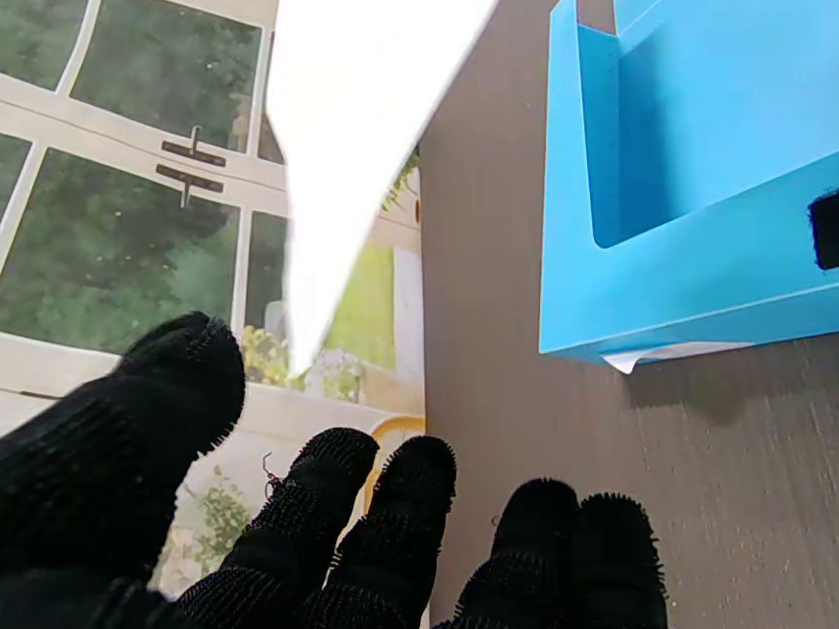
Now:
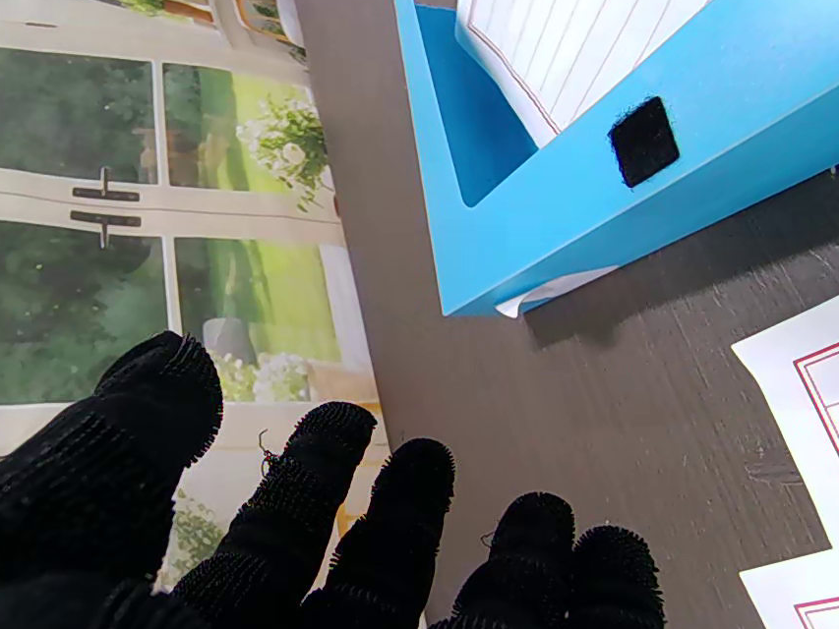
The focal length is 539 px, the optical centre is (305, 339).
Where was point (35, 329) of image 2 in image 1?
[104, 276]
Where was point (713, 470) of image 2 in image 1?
[822, 582]
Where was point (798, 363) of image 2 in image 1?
out of view
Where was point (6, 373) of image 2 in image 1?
[69, 315]
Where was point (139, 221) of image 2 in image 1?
[221, 187]
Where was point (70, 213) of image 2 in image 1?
[156, 166]
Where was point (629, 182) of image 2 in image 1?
[823, 263]
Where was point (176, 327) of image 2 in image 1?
[238, 303]
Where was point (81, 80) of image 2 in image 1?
[189, 33]
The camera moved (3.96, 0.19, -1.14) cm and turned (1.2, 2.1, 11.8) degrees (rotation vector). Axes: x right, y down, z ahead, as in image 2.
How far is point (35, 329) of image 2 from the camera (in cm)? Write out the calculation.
In image 1: (104, 276)
Lens distortion: small
Without the rotation = (104, 276) rotated by (-1.2, -2.1, -11.8) degrees = (74, 331)
Shift in x = 74 − 35 = 39 px
Pixels from centre = 74 − 305 = -231 px
Depth = (focal length × move right − pixels from centre × move ahead) / shift = (539 × 3.96 − (-231) × (-1.14)) / 39 = (2134.44 − 263.34) / 39 = 1871.1 / 39 = 48.0 cm
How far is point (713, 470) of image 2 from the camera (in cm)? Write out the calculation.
In image 1: (822, 582)
Lens distortion: too large to triangulate
Depth ≈ 22.6 cm
